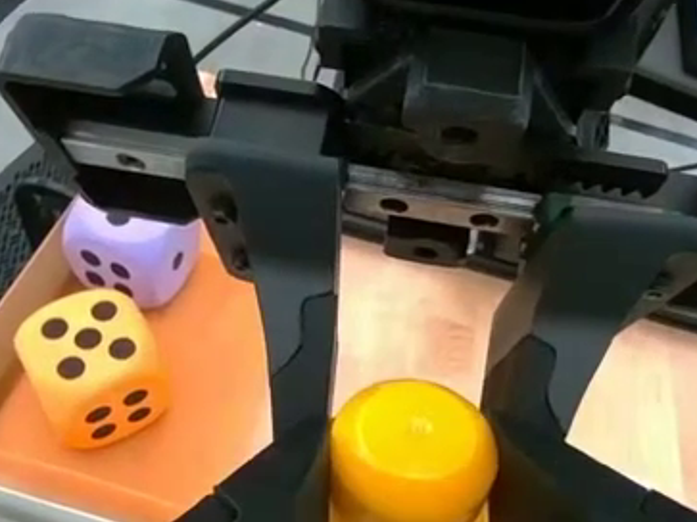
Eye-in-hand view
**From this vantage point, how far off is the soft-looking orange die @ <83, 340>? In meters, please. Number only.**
0.397

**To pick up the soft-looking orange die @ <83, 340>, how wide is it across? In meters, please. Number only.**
0.077

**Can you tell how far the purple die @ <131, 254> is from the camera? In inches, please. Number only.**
18.0

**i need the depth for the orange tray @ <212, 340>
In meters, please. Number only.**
0.508

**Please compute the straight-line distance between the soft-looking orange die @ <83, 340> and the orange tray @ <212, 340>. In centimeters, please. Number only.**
12.5

